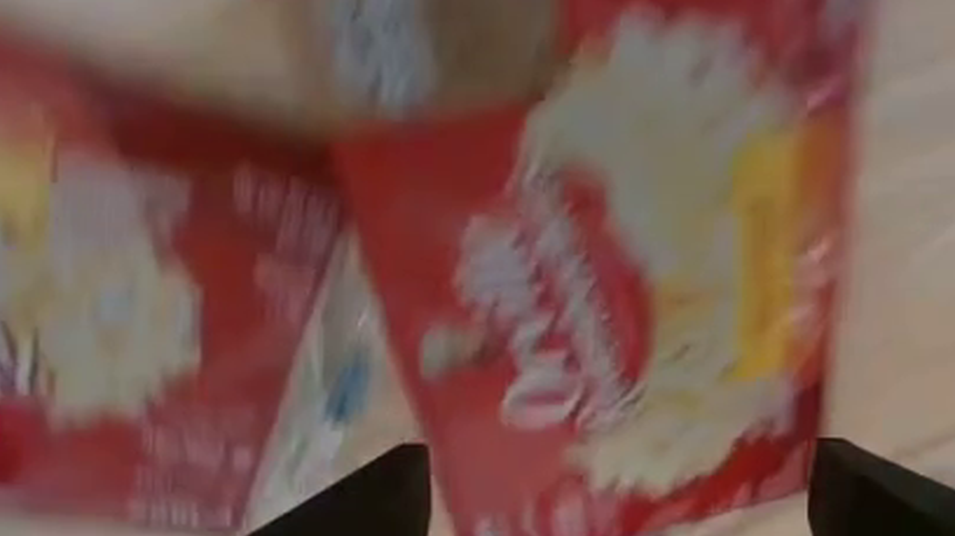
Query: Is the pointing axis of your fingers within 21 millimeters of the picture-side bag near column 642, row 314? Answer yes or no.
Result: Yes.
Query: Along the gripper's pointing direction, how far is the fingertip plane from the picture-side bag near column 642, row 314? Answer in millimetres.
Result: 60
